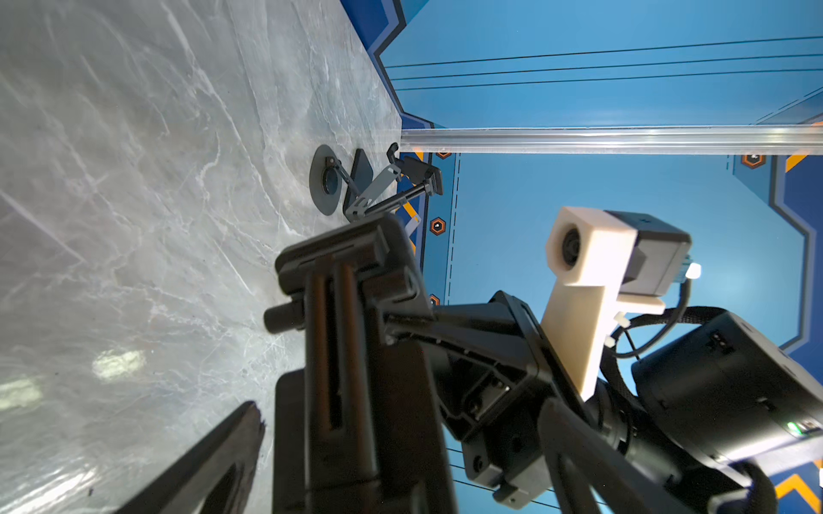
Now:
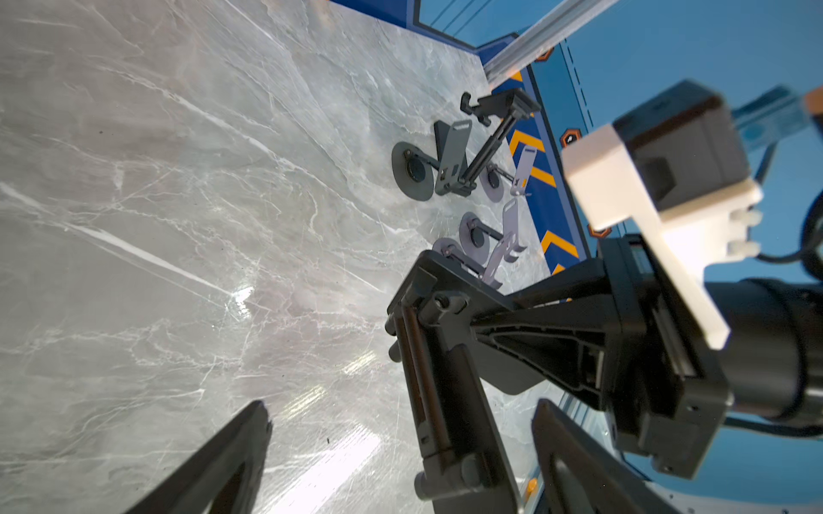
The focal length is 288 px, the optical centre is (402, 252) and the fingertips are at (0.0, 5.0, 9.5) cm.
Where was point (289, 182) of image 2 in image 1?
[197, 104]
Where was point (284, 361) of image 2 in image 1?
[70, 349]
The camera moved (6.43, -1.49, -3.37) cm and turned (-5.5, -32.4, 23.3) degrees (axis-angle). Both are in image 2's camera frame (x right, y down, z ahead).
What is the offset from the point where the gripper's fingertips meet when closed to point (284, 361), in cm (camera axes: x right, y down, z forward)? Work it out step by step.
Match in image 1: (70, 349)
Lens distortion: small
With the camera's turn undone = (70, 349) rotated by (5.5, 32.4, -23.3) degrees = (353, 353)
Shift in x = 353 - 284 = 69 px
Pixels from centre = 353 - 402 = -49 px
Depth = (focal length * move right - pixels from centre * move ahead) / shift = (288 * 6.43 - (-49) * (-3.37)) / 69 = (1851.84 - 165.13) / 69 = 1686.71 / 69 = 24.4 cm
Right of the camera: about -9.9 cm
Down from the camera: about 8.6 cm
Offset = (right, down, depth) - fingertips = (-9.9, 8.6, 24.4) - (0.0, 5.0, 9.5) = (-9.9, 3.6, 14.9) cm
Between the fingers? no
